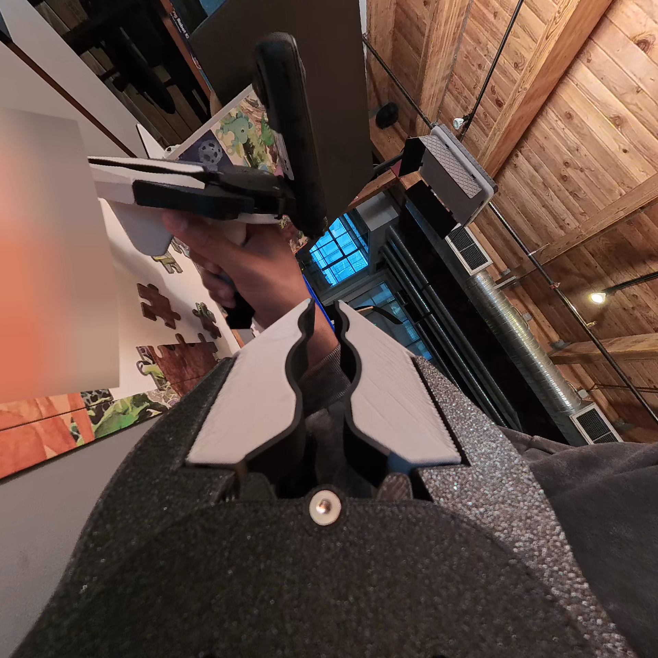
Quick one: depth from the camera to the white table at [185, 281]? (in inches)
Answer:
12.1 inches.
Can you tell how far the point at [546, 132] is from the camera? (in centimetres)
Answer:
Maybe 268.6 centimetres.
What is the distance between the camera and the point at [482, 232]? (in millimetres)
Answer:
I'd say 4318 millimetres.
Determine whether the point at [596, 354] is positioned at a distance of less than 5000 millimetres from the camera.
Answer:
Yep
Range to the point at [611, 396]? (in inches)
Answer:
I'd estimate 141.2 inches.
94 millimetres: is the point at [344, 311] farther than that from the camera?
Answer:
Yep
